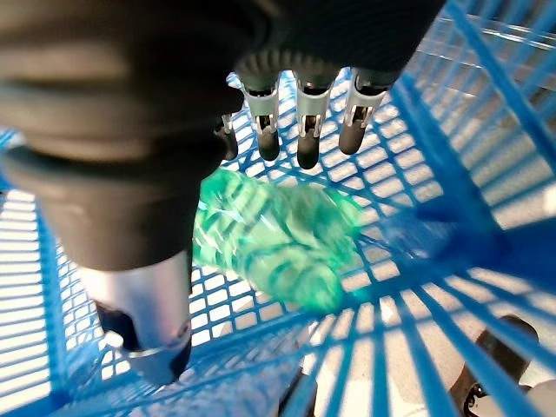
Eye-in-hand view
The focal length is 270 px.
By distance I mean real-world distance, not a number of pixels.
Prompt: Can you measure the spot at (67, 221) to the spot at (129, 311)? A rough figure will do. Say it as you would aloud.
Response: thirty-three millimetres

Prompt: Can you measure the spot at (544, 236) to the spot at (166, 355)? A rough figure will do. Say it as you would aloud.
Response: two hundred four millimetres

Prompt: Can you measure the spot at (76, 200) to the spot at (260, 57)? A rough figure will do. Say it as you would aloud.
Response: fifty-five millimetres

